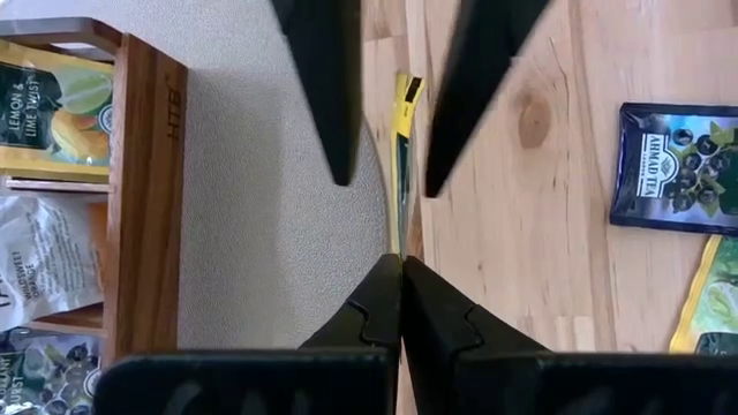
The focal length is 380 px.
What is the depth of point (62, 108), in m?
0.21
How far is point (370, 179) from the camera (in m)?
0.22
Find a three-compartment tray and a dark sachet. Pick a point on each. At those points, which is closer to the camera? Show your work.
Three-compartment tray: at (134, 318), depth ≈ 20.8 cm
Dark sachet: at (677, 166), depth ≈ 18.5 cm
Compare the depths: 18.5 < 20.8
Closer: dark sachet
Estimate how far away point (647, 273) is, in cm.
19.2
